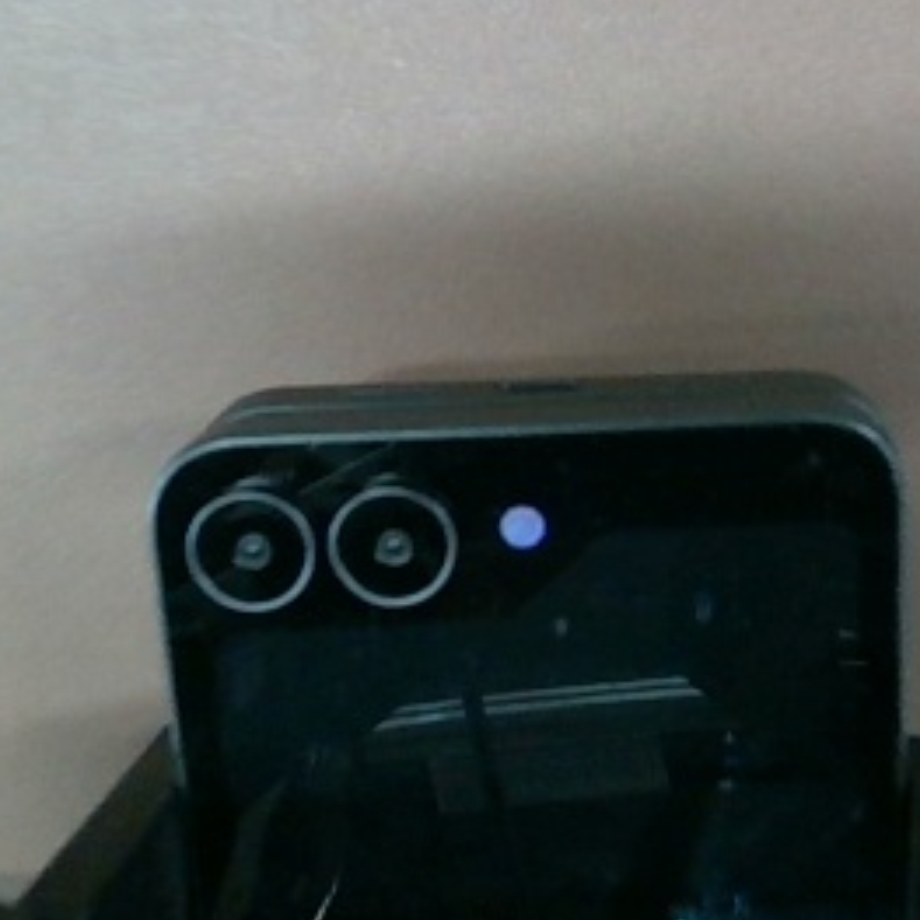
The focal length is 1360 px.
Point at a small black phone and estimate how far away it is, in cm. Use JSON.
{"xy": [536, 655], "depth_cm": 12.9}
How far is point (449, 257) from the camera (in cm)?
16.3
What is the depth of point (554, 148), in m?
0.162
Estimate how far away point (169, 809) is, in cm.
13.6
